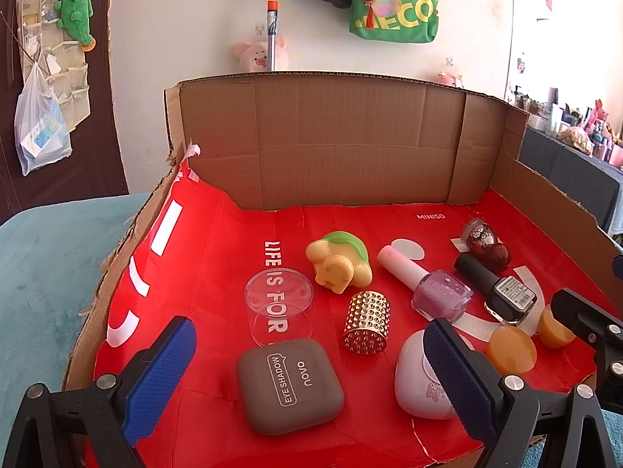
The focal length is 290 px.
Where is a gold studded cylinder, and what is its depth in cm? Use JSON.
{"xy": [366, 328], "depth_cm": 14.7}
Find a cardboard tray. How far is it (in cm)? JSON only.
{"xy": [282, 138], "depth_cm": 25.6}
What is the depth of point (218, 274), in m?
0.199
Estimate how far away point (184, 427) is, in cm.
10.8
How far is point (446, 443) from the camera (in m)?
0.106
